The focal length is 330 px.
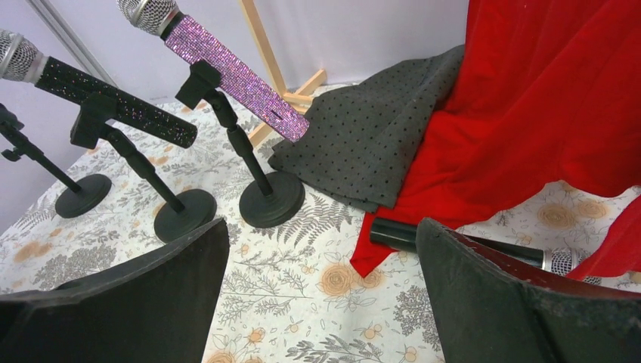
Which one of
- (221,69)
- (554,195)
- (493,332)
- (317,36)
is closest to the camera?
(493,332)

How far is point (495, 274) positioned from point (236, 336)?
38.3 centimetres

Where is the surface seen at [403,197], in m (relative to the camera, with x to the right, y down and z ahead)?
(0.111, 0.017, 0.455)

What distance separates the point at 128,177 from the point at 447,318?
745 mm

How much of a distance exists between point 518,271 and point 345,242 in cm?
36.9

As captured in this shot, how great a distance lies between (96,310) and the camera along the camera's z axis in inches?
2.50

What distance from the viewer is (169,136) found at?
1.520ft

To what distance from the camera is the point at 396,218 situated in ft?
1.444

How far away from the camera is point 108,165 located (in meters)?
0.754

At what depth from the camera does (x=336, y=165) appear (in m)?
0.536

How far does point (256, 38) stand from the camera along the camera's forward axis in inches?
23.06

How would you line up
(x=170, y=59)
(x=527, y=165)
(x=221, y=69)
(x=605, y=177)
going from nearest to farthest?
(x=605, y=177) → (x=527, y=165) → (x=221, y=69) → (x=170, y=59)

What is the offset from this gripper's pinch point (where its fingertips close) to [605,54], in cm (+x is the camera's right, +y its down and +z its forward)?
(16.9, -9.6, 4.3)

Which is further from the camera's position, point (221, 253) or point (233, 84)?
point (233, 84)

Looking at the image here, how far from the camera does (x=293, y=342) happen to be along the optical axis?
0.373 meters

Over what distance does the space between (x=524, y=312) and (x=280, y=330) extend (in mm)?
362

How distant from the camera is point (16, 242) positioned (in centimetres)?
63.9

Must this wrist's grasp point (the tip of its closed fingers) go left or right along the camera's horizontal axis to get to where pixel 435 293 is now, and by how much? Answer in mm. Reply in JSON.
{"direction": "right", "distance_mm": 44}

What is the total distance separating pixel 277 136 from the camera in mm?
658

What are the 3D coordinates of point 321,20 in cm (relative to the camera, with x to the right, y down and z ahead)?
(-0.4, -33.9, 66.7)

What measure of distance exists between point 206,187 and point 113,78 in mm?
577

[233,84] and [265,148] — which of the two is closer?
[233,84]

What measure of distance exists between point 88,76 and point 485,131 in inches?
20.20

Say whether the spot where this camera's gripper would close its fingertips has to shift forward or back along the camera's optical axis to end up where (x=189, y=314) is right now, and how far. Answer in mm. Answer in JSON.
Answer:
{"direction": "back", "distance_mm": 43}

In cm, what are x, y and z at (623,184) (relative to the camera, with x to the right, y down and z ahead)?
(21.4, 0.0, 23.1)

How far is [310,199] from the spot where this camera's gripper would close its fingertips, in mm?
371

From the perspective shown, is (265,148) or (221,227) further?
(265,148)
